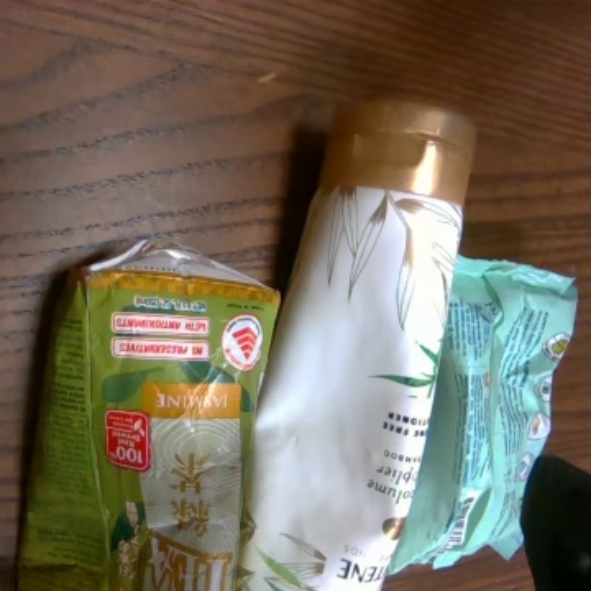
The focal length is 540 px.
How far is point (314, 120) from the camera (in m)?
0.20
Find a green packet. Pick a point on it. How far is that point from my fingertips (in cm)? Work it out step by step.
Where the fingertips would meet: pixel (229, 486), depth ≈ 9.5 cm
Green packet: pixel (514, 301), depth ≈ 20.5 cm
Forward = object depth - fingertip depth = 20.5 - 9.5 = 11.0 cm
Right of the fingertips ≈ 10.9 cm
Down from the fingertips ≈ -3.2 cm
Distance = sqrt(forward^2 + right^2 + down^2) = sqrt(11.0^2 + 10.9^2 + (-3.2)^2) = 15.8 cm
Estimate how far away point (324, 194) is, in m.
0.17
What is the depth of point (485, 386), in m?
0.20
